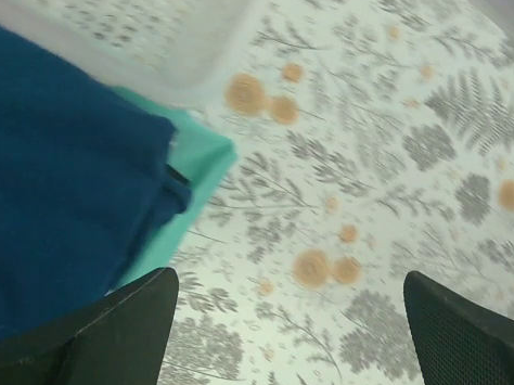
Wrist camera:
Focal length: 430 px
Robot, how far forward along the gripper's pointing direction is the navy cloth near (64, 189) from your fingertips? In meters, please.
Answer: Approximately 0.092 m
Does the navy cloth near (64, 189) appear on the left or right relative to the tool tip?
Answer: Left
